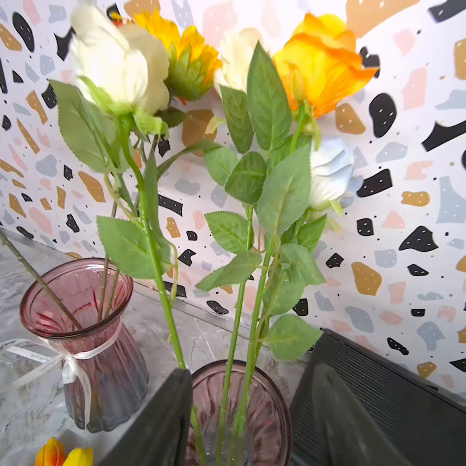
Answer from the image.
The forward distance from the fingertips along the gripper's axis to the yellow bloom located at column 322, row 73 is 6in.
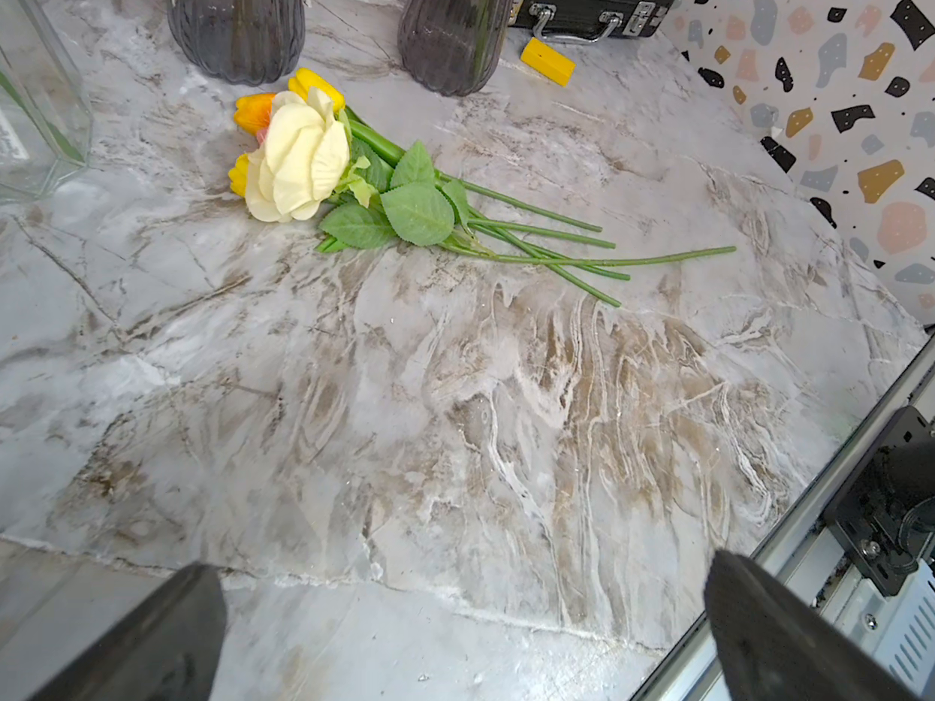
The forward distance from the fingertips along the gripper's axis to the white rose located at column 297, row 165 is 9in.
